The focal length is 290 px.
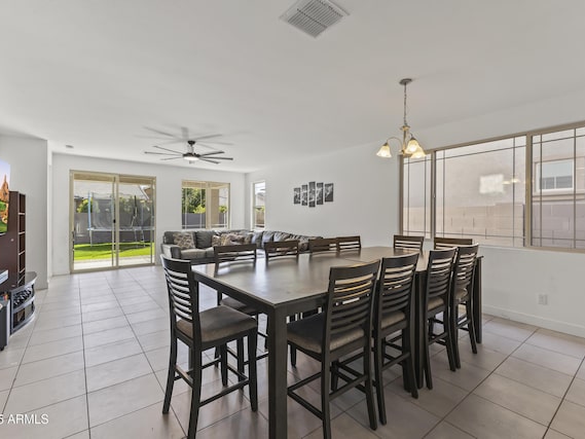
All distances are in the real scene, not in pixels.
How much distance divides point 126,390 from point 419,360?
2.19 metres

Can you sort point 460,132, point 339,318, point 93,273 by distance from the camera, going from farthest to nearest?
1. point 93,273
2. point 460,132
3. point 339,318

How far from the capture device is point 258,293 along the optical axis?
1.61 metres

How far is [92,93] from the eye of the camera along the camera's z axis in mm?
3136

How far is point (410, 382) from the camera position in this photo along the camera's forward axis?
2.04m

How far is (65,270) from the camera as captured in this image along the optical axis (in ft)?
20.6

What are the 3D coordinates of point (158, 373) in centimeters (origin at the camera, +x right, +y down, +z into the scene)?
(-109, 126, 241)

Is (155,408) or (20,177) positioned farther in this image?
(20,177)

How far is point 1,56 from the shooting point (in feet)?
8.00

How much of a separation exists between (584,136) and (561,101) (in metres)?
0.45

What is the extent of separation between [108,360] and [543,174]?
5001 mm

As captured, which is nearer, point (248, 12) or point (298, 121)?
point (248, 12)

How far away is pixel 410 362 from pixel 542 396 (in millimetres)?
984

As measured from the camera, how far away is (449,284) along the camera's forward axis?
7.90 feet

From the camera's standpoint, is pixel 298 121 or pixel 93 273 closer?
pixel 298 121

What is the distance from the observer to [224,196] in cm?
863

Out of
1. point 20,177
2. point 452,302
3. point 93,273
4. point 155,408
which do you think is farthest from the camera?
point 93,273

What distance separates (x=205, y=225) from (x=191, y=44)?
21.2 feet

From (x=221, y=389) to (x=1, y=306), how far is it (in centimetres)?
215

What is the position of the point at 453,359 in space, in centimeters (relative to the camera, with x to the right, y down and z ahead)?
(138, 119, 240)

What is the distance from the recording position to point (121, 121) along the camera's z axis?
4.07 m

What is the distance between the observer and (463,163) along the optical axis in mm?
4012

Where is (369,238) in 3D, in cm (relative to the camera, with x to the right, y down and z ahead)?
(137, 32, 503)
